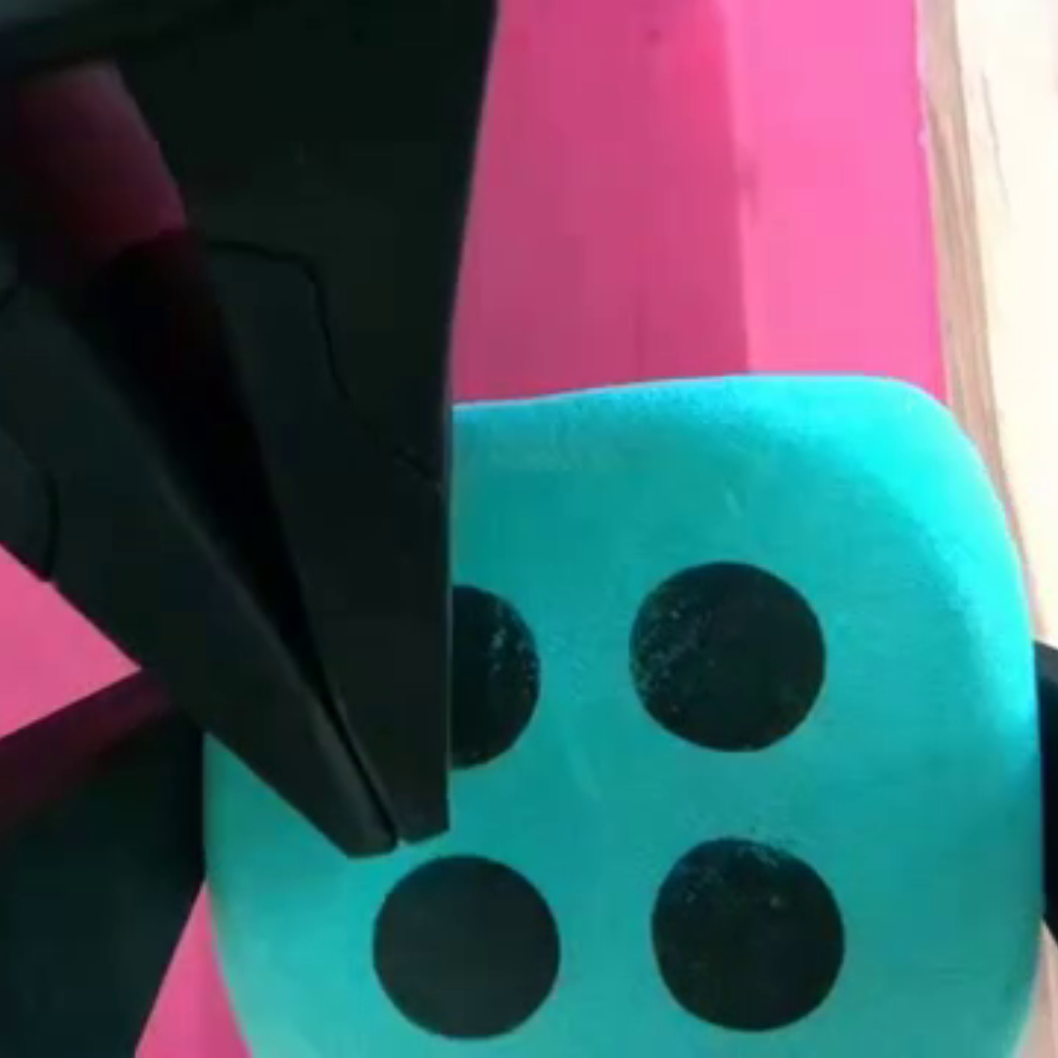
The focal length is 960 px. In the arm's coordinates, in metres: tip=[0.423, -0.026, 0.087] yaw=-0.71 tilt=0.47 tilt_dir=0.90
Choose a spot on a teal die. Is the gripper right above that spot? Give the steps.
Teal die: pixel (727, 739)
Going straight down, the gripper lands at: (622, 687)
Offset right in the image ≈ 0.008 m
Offset up in the image ≈ -0.003 m
Image right, in the arm's axes = (cos(yaw), sin(yaw)) = (cos(-0.71), sin(-0.71)) = (0.758, -0.652)
Image up, in the arm's axes = (-sin(yaw), cos(yaw)) = (0.652, 0.758)
Move = offset right * image right + offset up * image up = 0.008 * (0.758, -0.652) + (-0.003) * (0.652, 0.758) = (0.004, -0.007) m
New position = tip + move = (0.423, -0.026) + (0.004, -0.007) = (0.427, -0.033) m
Distance to move = sqrt(0.004^2 + (-0.007)^2) = 0.008 m
Lined up (within 0.02 m)? 0.008 < 0.02, so yes
